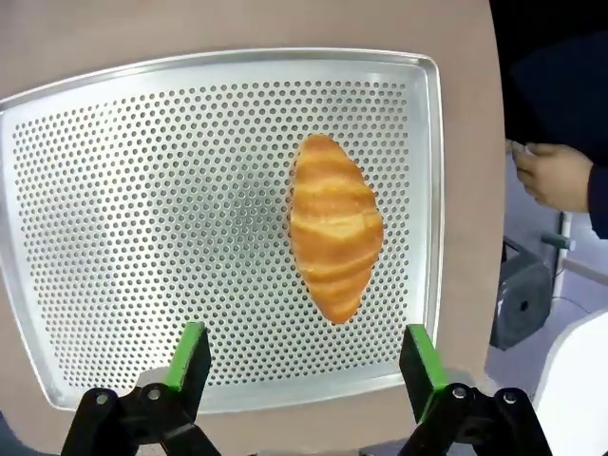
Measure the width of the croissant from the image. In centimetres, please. 6.8cm.
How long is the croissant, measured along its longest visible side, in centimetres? 13.1cm.
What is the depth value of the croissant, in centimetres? 22.9cm.
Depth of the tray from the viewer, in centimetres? 24.7cm.
